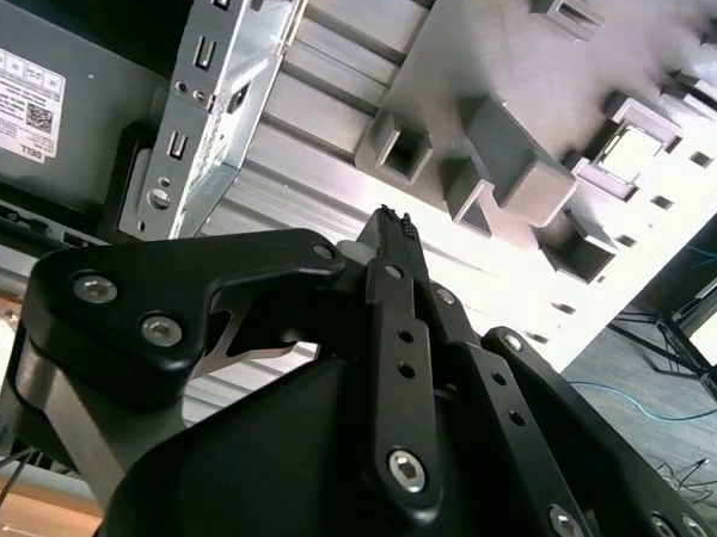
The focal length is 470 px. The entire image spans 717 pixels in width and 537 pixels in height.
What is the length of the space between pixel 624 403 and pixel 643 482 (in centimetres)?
188.0

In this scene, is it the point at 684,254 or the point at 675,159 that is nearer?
the point at 675,159

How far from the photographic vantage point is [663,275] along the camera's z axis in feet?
4.543

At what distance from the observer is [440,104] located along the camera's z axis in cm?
33.7

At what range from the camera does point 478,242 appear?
0.401m

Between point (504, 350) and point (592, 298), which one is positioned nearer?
point (504, 350)

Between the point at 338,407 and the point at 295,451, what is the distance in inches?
0.51

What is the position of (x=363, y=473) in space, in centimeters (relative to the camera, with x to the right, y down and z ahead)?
(0.1, 2.7, 6.2)

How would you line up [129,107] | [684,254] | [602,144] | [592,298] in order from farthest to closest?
[684,254] → [592,298] → [602,144] → [129,107]

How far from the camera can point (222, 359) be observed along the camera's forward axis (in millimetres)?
101

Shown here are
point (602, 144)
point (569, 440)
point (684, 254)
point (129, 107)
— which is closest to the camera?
point (569, 440)

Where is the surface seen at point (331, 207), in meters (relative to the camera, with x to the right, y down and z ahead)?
(-0.022, -0.051, 0.389)

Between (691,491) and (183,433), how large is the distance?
2.508 meters

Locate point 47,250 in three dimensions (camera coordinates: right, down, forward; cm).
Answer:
(-14.5, -0.9, 21.7)

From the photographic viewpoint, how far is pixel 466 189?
34.2 cm

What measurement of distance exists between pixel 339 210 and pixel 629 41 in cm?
23.4

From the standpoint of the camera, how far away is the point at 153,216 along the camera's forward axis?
0.205m

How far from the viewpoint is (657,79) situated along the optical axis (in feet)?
1.061

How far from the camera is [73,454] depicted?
7.2cm

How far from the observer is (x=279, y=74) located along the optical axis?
1.099 feet

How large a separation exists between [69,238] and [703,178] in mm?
435

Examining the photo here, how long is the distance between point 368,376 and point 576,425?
49 mm

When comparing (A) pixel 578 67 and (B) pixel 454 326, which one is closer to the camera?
(B) pixel 454 326
